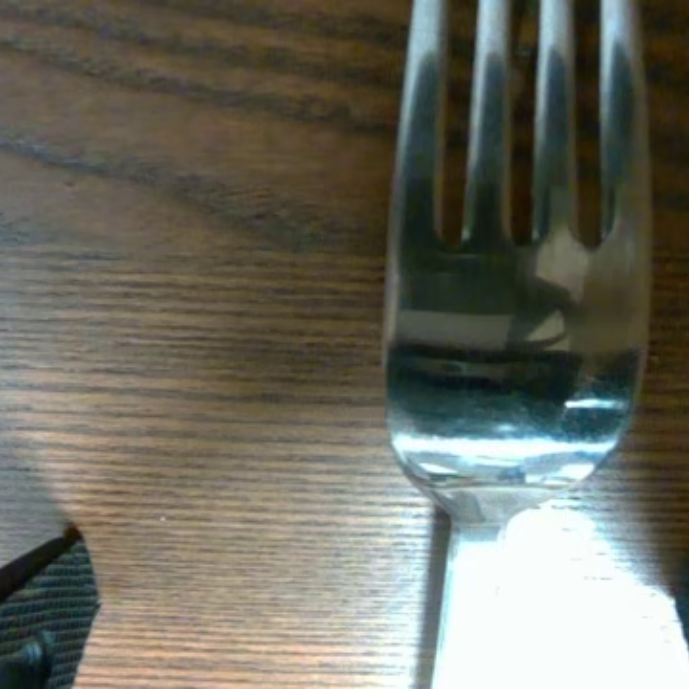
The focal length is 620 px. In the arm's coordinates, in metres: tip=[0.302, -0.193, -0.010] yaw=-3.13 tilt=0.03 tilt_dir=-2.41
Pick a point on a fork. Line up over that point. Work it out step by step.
Fork: at (513, 314)
Going straight down, the gripper lands at: (377, 565)
Error right in the image ~ 0.013 m
Error up in the image ~ 0.048 m
Image right, in the arm's axes = (cos(yaw), sin(yaw)) = (cos(-3.13), sin(-3.13)) = (-1.000, -0.012)
Image up, in the arm's axes = (-sin(yaw), cos(yaw)) = (0.012, -1.000)
Move = error right * image right + error up * image up = 0.013 * (-1.000, -0.012) + 0.048 * (0.012, -1.000) = (-0.012, -0.048) m
New position = tip + move = (0.302, -0.193) + (-0.012, -0.048) = (0.290, -0.241) m
Length of the move = sqrt((-0.012)**2 + (-0.048)**2) = 0.049 m
Lined up to begin with (within 0.02 m)? 0.049 >= 0.02, so no
